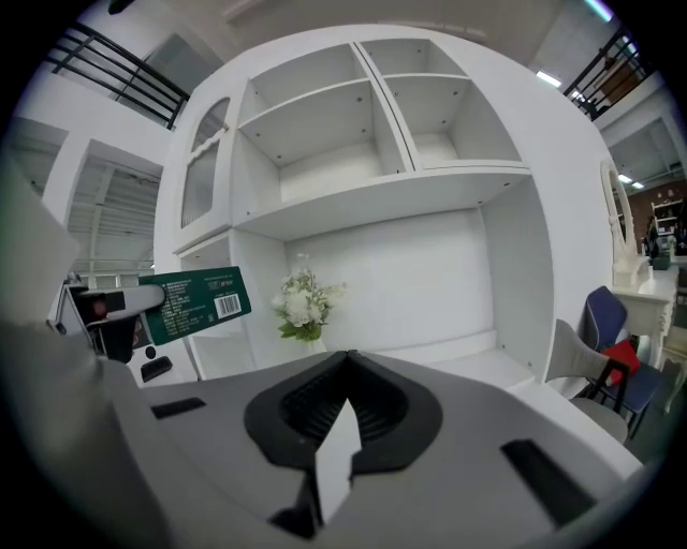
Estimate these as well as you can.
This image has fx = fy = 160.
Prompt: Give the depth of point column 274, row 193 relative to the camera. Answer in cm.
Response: 50.6 cm.

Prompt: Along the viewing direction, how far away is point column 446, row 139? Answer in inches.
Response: 17.1 in.

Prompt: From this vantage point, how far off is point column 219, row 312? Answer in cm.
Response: 18.8 cm.

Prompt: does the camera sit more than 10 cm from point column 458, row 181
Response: Yep.

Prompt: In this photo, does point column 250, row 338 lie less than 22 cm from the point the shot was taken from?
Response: Nope.

